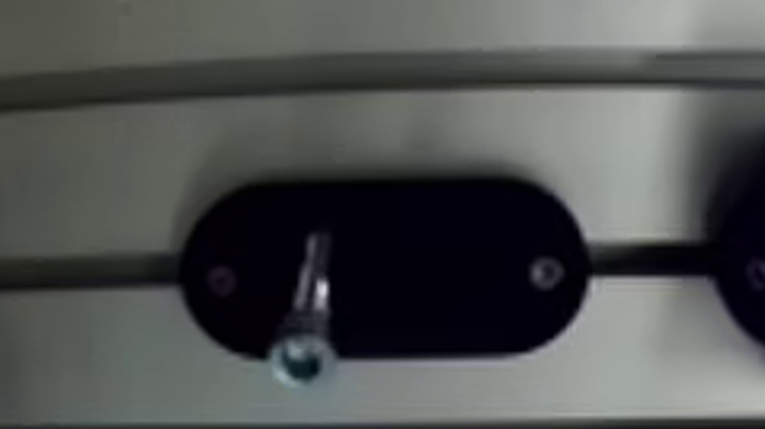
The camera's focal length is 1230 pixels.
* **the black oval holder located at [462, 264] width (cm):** 4.4
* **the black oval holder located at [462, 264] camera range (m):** 0.304
